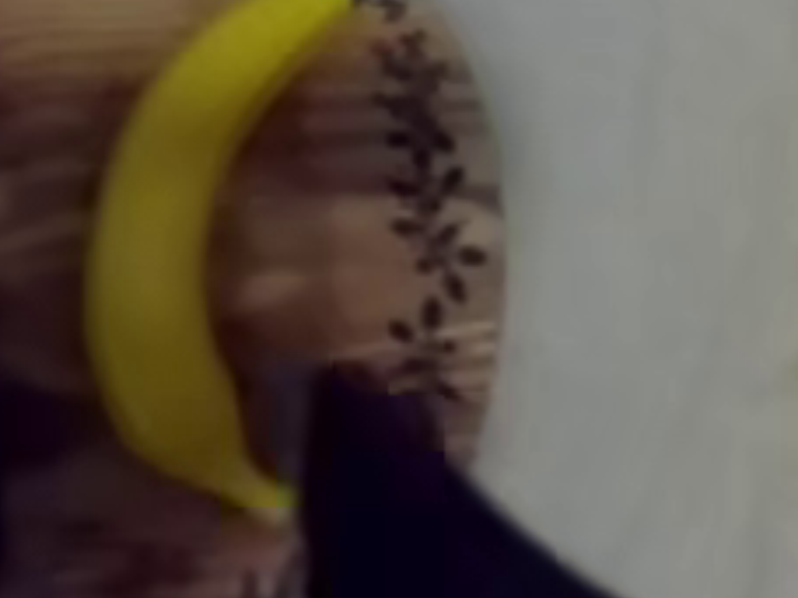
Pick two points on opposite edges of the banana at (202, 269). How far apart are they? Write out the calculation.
Real size ≈ 12.4 cm
Edge pixels: (176, 478), (235, 6)
Apparent size = sqrt((235 - 176)^2 + (478 - 6)^2) = 476 px
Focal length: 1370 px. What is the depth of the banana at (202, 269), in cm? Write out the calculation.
Depth = focal length * real size / apparent size = 1370 * 12.4 / 476 = 35.7 cm
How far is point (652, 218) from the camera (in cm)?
38.3
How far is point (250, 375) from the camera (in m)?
0.373
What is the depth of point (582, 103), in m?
0.388
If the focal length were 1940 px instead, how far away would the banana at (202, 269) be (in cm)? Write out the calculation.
Depth = focal length * real size / apparent size = 1940 * 12.4 / 476 = 50.5 cm
